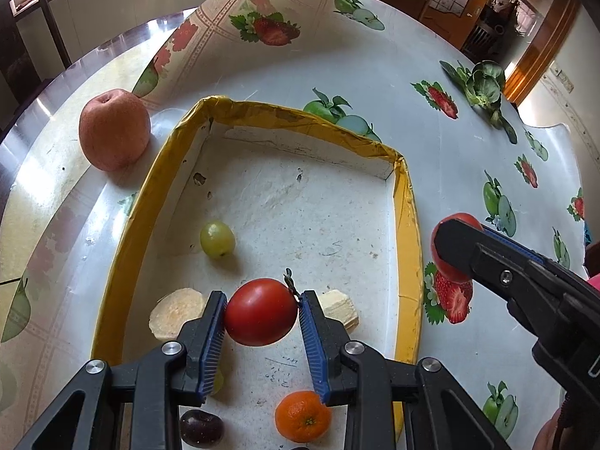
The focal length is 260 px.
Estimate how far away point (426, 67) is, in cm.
29.3
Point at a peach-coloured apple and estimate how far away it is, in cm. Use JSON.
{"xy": [115, 119], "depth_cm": 17.4}
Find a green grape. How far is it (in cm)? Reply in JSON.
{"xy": [216, 240], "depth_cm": 17.3}
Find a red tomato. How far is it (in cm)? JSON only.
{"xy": [262, 311], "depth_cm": 10.4}
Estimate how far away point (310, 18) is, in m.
0.280
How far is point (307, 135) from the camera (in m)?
0.218
